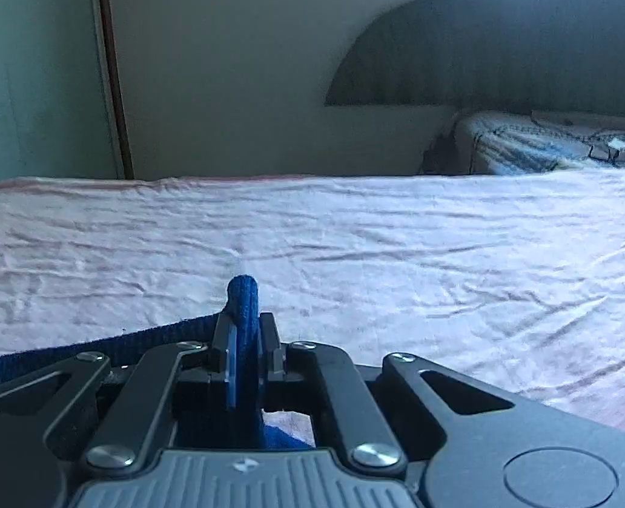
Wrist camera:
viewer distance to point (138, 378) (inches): 3.0
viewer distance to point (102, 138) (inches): 54.6
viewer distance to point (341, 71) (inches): 50.2
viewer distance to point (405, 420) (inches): 3.0
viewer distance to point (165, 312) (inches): 12.8
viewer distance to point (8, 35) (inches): 34.7
